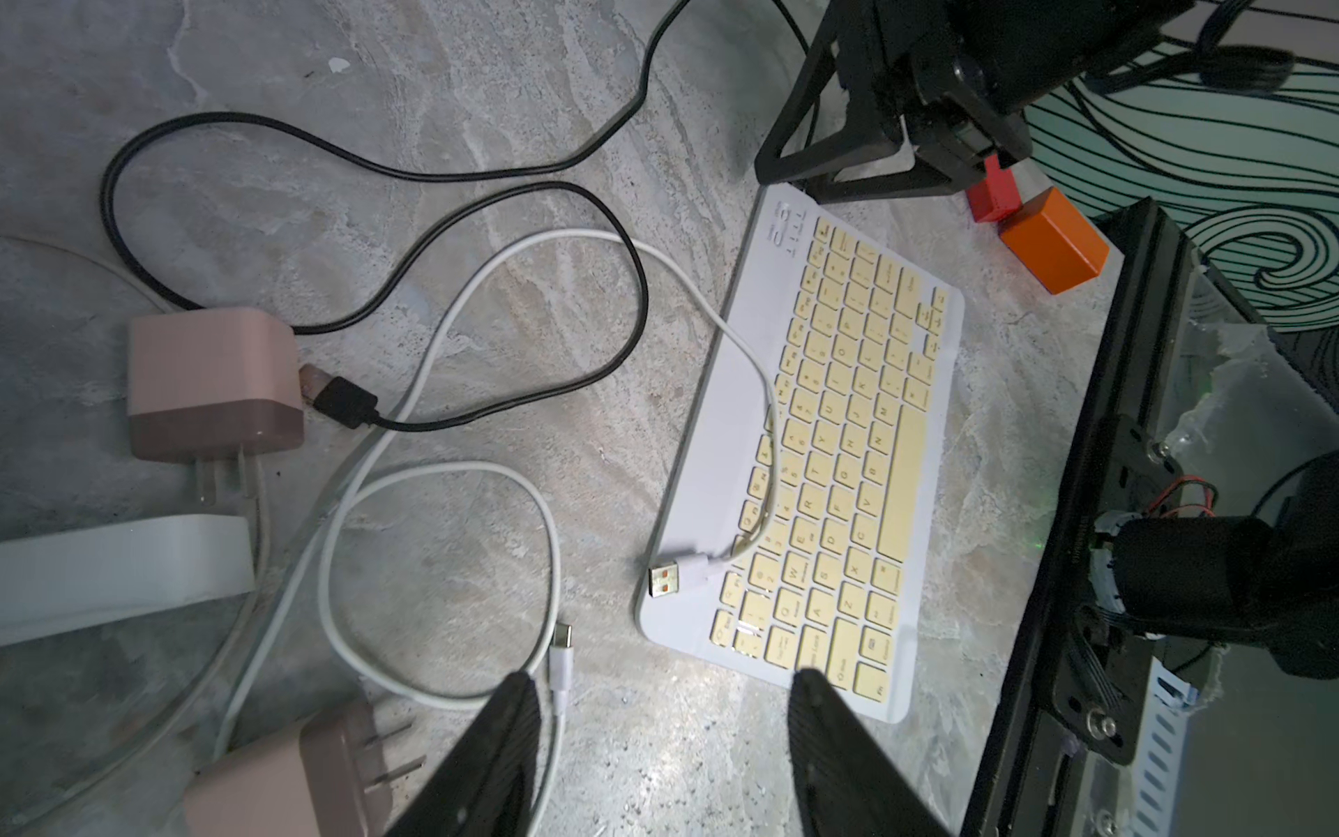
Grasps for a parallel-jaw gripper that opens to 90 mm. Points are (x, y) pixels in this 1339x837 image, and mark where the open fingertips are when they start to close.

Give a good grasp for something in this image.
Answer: [[295, 572], [375, 560]]

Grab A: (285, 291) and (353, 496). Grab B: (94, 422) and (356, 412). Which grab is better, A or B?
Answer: B

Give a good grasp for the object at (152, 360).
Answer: [[118, 427], [339, 400]]

